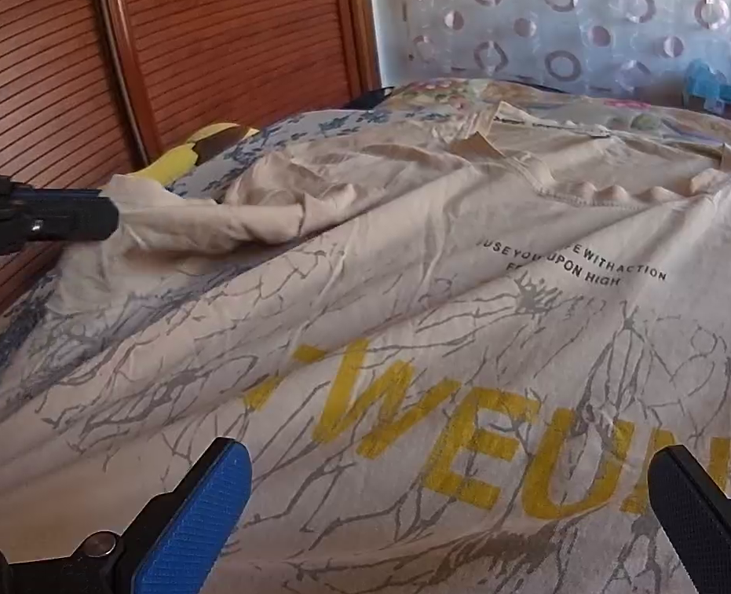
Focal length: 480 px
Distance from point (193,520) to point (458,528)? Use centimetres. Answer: About 8.0 centimetres apart.
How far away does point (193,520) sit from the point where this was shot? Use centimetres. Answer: Roughly 8.3 centimetres from the viewpoint.
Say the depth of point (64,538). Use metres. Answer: About 0.143 metres.
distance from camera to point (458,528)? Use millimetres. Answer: Maybe 129 millimetres.
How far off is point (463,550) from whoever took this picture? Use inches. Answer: Point (463,550) sits about 4.8 inches away.
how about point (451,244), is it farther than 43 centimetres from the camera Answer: No
